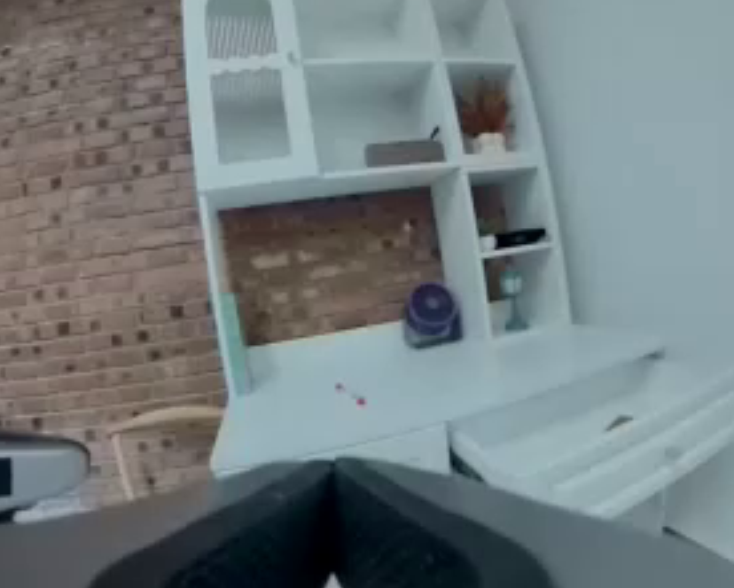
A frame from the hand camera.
Input: Work out how far pixel (557,38) is from the camera's viewpoint. Give it in cm.
Output: 104.7 cm
Input: So is pixel (424,259) further from the camera than 90 cm, would you say? Yes or no?
Output: Yes
Input: Based on this photo, what's the distance between pixel (514,35) and pixel (557,38)? Give it in cm.
Output: 14.5 cm
Input: distance camera pixel (589,129)
Give it in cm.
Output: 103.5 cm
Input: Checking: how far is pixel (530,224) from my camera right now? Give it in cm.
Output: 123.7 cm
Input: How far away does pixel (445,35) sit from the point where this was shot? Give it in cm.
Output: 127.6 cm
